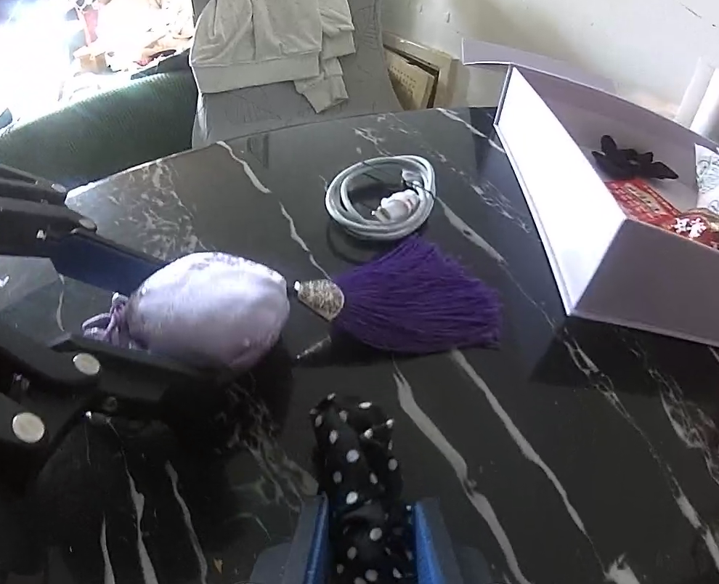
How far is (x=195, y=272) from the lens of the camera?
141 millimetres

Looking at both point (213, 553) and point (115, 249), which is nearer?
point (213, 553)

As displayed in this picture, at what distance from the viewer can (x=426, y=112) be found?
0.36 m

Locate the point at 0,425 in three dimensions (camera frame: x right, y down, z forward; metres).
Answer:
(-0.070, 0.021, 0.063)

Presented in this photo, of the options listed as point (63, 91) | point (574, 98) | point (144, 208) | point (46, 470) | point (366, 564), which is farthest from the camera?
point (63, 91)

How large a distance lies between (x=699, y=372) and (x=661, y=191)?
21.1 cm

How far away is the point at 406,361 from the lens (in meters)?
0.17

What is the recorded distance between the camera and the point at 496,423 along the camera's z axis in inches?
6.10

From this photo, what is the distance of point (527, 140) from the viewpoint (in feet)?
0.91

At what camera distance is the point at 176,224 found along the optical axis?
22.7 cm

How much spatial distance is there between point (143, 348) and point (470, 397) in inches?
4.65

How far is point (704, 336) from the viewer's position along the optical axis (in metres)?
0.20

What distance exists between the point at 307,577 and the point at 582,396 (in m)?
0.14

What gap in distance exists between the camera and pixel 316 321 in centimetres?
18.4

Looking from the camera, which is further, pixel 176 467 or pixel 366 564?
pixel 176 467

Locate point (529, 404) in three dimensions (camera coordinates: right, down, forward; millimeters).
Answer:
(67, 42, 162)

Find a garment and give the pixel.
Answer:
(271, 6)

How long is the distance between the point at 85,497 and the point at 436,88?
3.344ft
